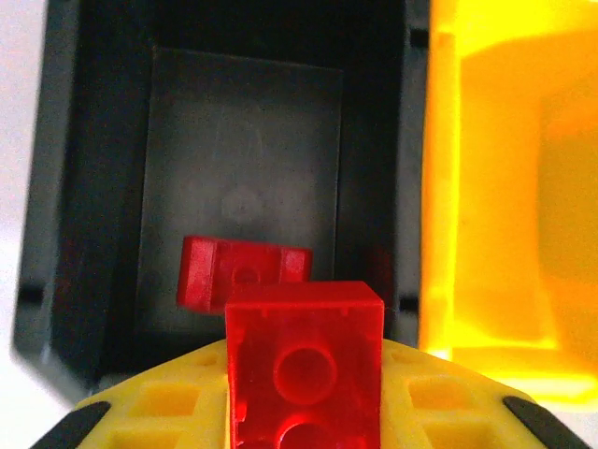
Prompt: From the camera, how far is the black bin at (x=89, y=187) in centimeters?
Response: 11.9 cm.

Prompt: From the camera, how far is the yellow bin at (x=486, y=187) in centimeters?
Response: 20.6 cm.

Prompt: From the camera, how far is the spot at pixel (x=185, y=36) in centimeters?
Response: 17.0 cm.

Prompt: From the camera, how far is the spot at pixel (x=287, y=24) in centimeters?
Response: 15.9 cm.

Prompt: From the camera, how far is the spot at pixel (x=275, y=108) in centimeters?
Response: 18.8 cm.

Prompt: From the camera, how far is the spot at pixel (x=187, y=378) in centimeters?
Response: 7.2 cm.

